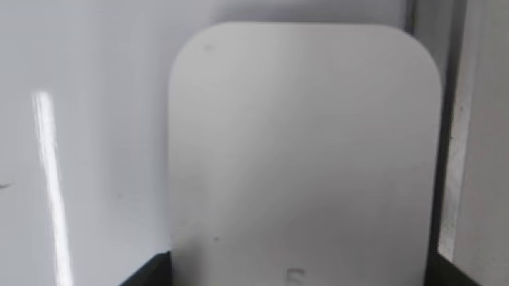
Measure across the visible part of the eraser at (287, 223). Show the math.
Physical size ≈ 5.9 cm
Opposite edges: (172, 223), (429, 223)
Apparent size = 429 − 172 = 257 px
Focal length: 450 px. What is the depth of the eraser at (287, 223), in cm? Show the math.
Depth = focal length × physical size ÷ apparent size = 450 × 5.9 ÷ 257 = 10.3 cm
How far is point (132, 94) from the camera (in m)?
0.14
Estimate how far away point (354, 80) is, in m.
0.10
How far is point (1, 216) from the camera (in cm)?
15.3
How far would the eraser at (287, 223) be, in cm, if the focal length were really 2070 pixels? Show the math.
Depth = focal length × physical size ÷ apparent size = 2070 × 5.9 ÷ 257 = 47.5 cm
